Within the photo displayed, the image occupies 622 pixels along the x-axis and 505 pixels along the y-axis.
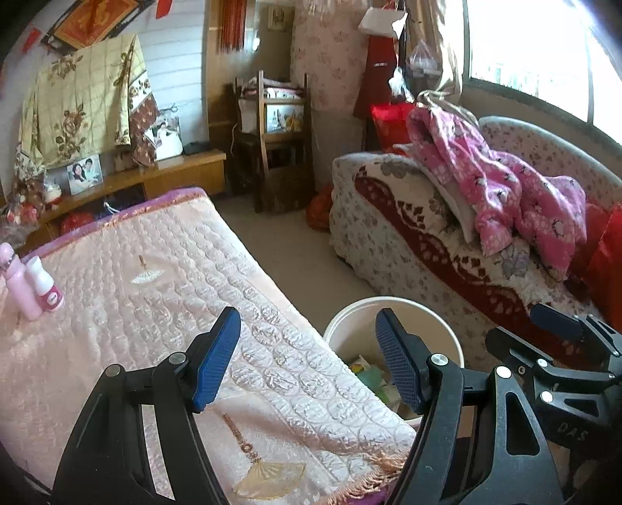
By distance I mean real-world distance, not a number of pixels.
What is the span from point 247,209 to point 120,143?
968 millimetres

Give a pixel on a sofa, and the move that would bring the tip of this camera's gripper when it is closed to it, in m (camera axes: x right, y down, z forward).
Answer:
[408, 241], offset (0.308, -0.074, 0.555)

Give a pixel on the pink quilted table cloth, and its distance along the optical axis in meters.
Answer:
[155,311], 0.302 meters

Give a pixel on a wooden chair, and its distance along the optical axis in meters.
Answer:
(278, 140), 1.347 meters

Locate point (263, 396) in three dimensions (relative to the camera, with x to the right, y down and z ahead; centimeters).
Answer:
(-4.7, 15.2, 22.1)

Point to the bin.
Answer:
(360,309)

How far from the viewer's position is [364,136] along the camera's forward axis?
150.1cm

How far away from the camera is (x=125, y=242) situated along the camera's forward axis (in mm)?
448

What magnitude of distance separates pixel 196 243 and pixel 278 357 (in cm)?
30.7

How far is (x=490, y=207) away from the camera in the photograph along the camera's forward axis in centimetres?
48.9

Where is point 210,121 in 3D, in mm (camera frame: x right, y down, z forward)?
(-693, -941, 1414)

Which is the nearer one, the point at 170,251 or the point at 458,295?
the point at 170,251

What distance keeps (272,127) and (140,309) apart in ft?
4.292

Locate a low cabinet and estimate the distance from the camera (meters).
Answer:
(155,175), 1.131 meters

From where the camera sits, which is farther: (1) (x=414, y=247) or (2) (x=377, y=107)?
(2) (x=377, y=107)

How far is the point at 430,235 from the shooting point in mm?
629

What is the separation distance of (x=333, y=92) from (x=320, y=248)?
1.078 metres

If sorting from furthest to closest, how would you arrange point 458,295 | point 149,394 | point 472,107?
point 472,107 > point 458,295 > point 149,394

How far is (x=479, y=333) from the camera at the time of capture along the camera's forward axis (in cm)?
53.8

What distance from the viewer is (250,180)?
1494 millimetres

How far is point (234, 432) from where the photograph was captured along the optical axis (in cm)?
18.3

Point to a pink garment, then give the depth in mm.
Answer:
[505, 194], 505 mm

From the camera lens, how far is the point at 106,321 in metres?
0.269
